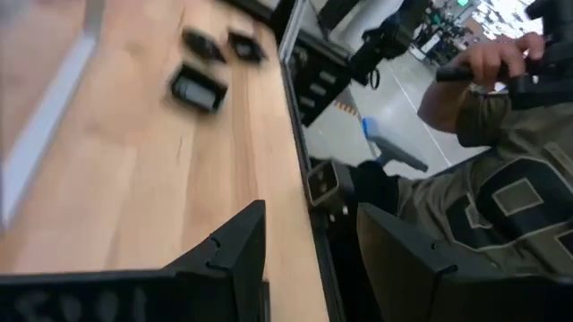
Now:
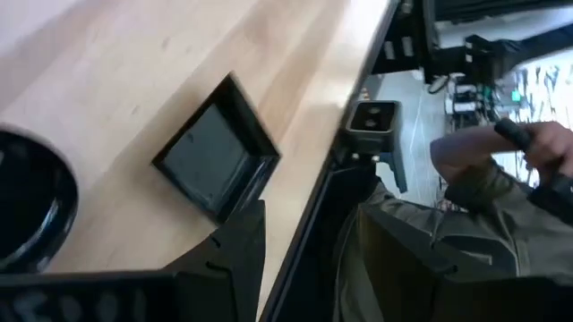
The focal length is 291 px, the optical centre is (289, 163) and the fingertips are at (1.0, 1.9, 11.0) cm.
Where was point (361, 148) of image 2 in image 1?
[332, 208]
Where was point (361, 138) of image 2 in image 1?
[326, 202]
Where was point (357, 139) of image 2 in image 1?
[325, 205]
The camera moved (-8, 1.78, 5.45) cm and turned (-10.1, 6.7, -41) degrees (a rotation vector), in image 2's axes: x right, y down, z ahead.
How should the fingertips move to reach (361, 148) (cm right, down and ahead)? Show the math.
Match in image 1: (332, 208)
Lens distortion: small
With the camera's turn undone = (332, 208) rotated by (10.1, -6.7, 41) degrees = (278, 166)
Disparity in x = 278 - 361 = -83 px
Pixels from centre = 278 - 289 = -11 px
Depth = (focal length * move right - pixels from centre * move ahead) / disparity = (291 * (-8) - (-11) * 5.45) / (-83) = (-2328 - (-59.95)) / (-83) = -2268.05 / (-83) = 27.3 cm
Right of the camera = (x - centre x) * depth / focal length = (361 - 289) * 27.3 / 291 = 6.8 cm
Down from the camera = (y - centre y) * depth / focal length = (148 - 163) * 27.3 / 291 = -1.4 cm
From the fingertips = (right, down, depth) - fingertips = (6.8, -1.4, 27.3) - (1.0, 1.9, 11.0) = (5.8, -3.3, 16.3) cm
Between the fingers? no
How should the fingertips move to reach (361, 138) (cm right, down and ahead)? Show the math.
Match in image 1: (326, 202)
Lens distortion: small
With the camera's turn undone = (326, 202) rotated by (10.1, -6.7, 41) degrees = (278, 157)
Disparity in x = 278 - 361 = -83 px
Pixels from centre = 278 - 289 = -11 px
Depth = (focal length * move right - pixels from centre * move ahead) / disparity = (291 * (-8) - (-11) * 5.45) / (-83) = (-2328 - (-59.95)) / (-83) = -2268.05 / (-83) = 27.3 cm
Right of the camera = (x - centre x) * depth / focal length = (361 - 289) * 27.3 / 291 = 6.8 cm
Down from the camera = (y - centre y) * depth / focal length = (138 - 163) * 27.3 / 291 = -2.3 cm
From the fingertips = (right, down, depth) - fingertips = (6.8, -2.3, 27.3) - (1.0, 1.9, 11.0) = (5.8, -4.2, 16.3) cm
Between the fingers? no
